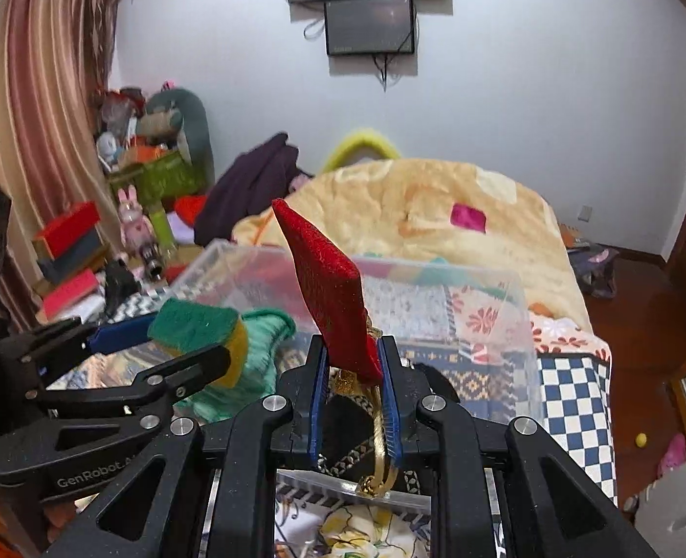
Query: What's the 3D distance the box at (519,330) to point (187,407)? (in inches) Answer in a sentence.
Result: I get 9.1 in.
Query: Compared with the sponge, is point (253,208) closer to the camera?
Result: Nope.
